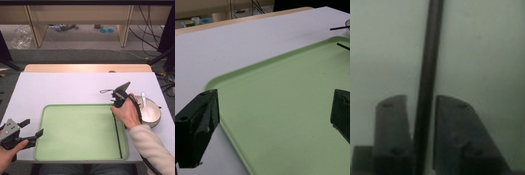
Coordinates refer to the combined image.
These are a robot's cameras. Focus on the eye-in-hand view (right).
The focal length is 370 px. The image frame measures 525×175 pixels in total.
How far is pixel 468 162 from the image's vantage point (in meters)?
0.07

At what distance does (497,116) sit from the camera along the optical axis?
10.2 centimetres

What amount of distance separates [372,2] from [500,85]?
4.7 cm

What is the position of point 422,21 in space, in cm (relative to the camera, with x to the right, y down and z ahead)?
(-0.5, -2.1, 11.7)

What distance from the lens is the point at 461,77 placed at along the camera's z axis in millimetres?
104

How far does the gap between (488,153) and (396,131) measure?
0.02 m

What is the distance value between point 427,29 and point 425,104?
28 millimetres

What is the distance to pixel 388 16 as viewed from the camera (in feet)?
0.38

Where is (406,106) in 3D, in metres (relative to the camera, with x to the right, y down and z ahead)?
(-0.009, 0.005, 0.101)

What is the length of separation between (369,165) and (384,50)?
0.05 meters

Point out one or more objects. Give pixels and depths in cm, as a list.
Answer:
- thin matt black chopstick [427, 67]: 10.4 cm

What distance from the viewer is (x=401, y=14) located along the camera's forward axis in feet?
0.38

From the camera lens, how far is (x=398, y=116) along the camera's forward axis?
8.9 cm

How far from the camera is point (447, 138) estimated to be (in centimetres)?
8.2

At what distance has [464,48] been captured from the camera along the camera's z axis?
11.7 cm
